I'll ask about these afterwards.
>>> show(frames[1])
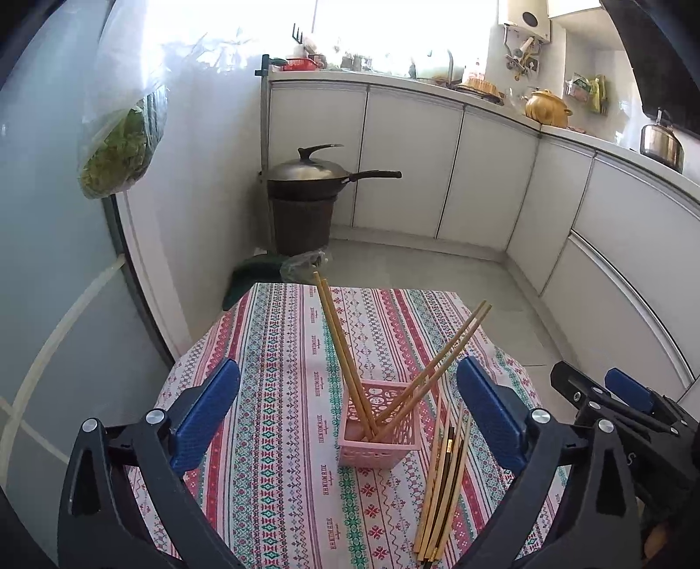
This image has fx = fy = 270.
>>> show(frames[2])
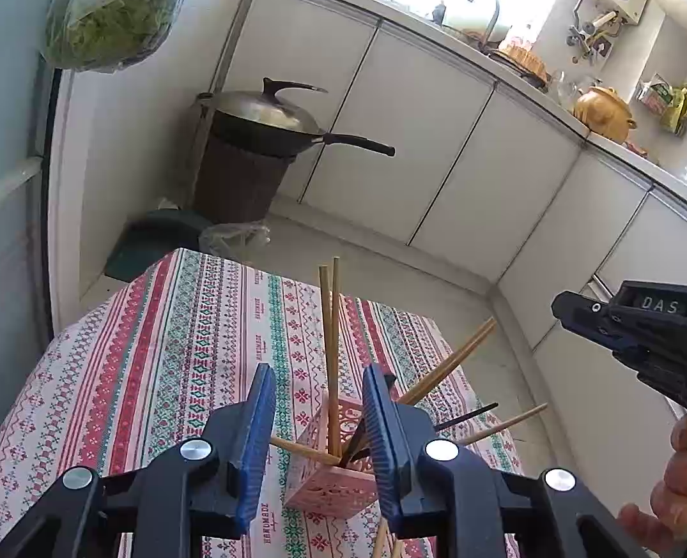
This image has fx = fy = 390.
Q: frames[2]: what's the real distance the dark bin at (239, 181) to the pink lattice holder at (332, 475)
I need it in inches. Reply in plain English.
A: About 32.4 inches, straight-line.
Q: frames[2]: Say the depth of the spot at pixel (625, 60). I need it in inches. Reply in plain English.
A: Roughly 49.2 inches.
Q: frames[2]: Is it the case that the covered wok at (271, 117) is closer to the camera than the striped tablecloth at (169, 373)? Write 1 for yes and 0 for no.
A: 0
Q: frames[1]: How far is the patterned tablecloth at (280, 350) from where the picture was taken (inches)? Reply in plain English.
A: The depth is 16.0 inches.
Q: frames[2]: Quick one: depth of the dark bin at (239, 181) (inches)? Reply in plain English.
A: Looks like 37.2 inches.
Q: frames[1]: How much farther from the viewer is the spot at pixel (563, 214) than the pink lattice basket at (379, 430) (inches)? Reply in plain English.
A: It's 20.2 inches deeper.
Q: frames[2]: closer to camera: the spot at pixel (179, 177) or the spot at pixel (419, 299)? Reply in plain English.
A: It's the spot at pixel (179, 177).
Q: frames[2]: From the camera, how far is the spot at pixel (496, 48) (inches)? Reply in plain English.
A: The spot at pixel (496, 48) sits about 51.4 inches away.
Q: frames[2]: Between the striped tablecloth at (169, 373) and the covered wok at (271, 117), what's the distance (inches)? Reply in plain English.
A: I'd say 26.4 inches.
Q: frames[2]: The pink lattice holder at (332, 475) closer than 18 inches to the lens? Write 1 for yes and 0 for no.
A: 1
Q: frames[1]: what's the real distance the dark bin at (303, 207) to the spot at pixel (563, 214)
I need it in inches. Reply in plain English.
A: Around 39.1 inches.
